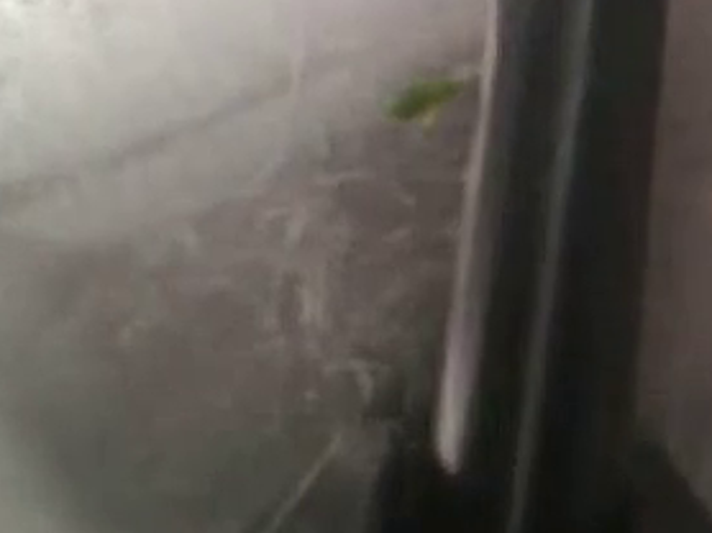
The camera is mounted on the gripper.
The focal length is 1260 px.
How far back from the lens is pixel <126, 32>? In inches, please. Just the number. 5.0
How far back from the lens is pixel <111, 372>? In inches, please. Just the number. 5.2
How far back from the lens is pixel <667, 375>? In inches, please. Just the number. 4.9
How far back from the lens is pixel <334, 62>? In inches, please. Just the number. 4.9
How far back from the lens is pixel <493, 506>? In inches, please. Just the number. 4.2
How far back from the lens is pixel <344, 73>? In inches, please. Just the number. 4.9
